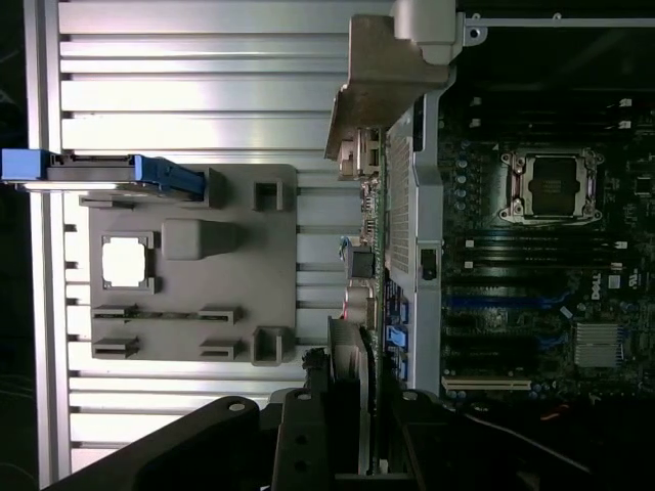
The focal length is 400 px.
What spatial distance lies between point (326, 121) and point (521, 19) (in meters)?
0.207

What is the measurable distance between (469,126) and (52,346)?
49.7cm

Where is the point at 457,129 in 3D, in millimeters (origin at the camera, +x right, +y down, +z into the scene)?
(130, -120, 396)

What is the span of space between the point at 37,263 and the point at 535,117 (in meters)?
0.540

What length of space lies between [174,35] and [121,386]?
15.01 inches

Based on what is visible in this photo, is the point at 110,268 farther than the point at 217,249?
Yes

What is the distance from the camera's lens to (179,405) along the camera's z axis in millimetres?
438

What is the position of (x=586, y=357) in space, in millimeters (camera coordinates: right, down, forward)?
(262, 108, 401)

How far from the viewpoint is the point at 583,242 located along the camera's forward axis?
0.399 metres

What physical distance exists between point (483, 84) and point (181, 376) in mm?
430

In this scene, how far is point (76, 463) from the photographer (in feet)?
1.468

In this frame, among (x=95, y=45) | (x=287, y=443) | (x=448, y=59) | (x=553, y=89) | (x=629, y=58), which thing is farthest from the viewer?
(x=95, y=45)

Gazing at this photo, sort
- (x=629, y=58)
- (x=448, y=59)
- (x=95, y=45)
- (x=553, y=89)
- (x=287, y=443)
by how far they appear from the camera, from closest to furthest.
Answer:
(x=287, y=443) → (x=448, y=59) → (x=629, y=58) → (x=553, y=89) → (x=95, y=45)

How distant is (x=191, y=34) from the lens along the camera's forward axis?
416 mm

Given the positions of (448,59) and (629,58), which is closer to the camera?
(448,59)

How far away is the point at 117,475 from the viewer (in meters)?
0.074

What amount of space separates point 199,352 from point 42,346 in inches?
7.25

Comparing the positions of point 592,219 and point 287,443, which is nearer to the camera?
point 287,443

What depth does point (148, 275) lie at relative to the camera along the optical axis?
1.381 feet

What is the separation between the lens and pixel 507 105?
39.2cm

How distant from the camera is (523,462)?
0.290ft

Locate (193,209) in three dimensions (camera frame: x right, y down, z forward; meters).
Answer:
(-0.133, -0.042, 0.404)

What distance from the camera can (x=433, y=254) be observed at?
25.6 centimetres
